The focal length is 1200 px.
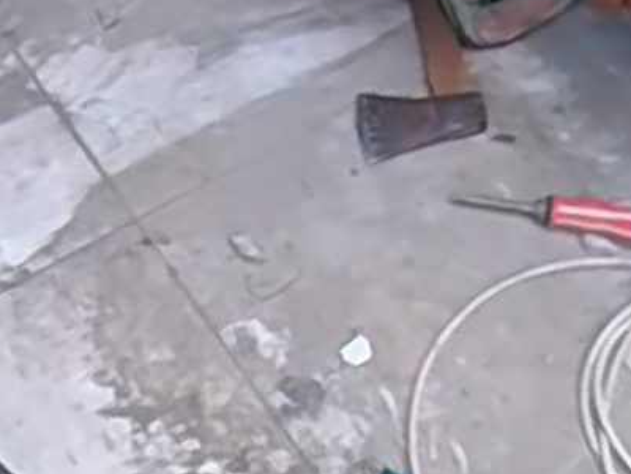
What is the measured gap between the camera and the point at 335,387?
2.715 feet

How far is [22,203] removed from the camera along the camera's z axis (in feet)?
2.92

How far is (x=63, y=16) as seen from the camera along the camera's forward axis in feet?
3.22

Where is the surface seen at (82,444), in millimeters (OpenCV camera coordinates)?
(-156, 139, 797)

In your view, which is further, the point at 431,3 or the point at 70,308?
the point at 431,3

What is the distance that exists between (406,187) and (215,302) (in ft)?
0.57

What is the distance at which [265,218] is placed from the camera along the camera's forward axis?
88.9 cm

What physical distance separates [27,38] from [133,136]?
0.13 m

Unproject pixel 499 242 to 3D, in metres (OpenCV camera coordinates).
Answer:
(0.135, 0.004, 0.889)

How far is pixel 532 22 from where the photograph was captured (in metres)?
0.99

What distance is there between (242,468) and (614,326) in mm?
284

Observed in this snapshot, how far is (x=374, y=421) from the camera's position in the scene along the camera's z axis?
2.672 feet

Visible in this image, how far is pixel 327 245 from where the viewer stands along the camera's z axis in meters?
0.88

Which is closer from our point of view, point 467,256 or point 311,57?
point 467,256

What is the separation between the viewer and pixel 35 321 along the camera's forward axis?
2.759 ft

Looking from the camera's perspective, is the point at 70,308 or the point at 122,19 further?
the point at 122,19

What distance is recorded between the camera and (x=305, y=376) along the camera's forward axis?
2.729 ft

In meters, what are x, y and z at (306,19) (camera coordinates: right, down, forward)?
(-0.007, -0.179, 0.995)

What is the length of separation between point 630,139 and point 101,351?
44.2 centimetres

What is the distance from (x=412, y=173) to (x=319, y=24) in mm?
165

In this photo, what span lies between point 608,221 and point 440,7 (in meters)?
0.23
